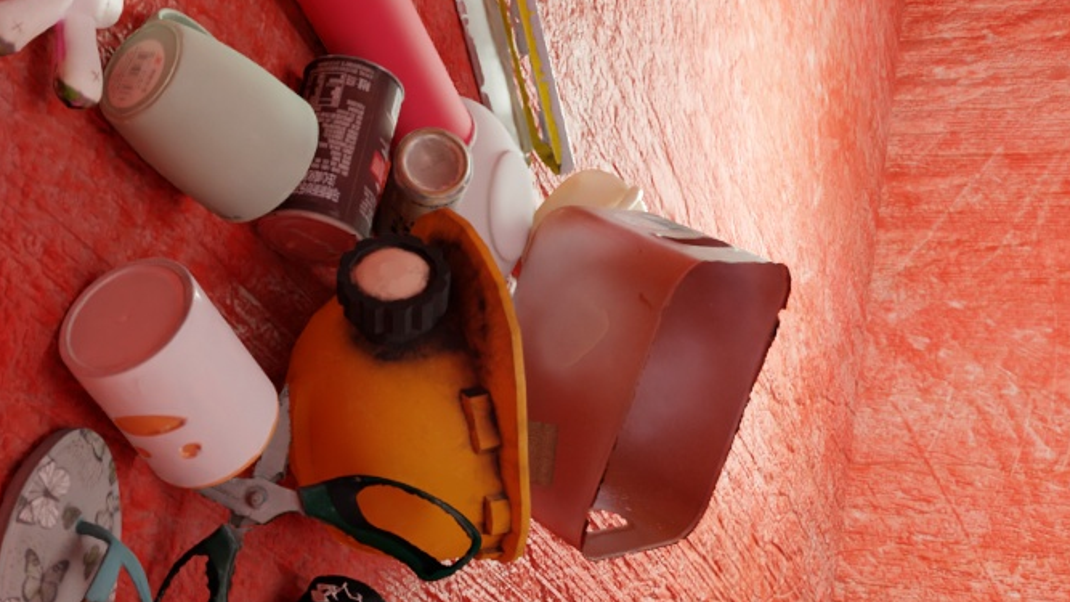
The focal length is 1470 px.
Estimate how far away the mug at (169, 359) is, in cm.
79.6
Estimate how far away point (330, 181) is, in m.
0.920
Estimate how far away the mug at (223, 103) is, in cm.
82.3
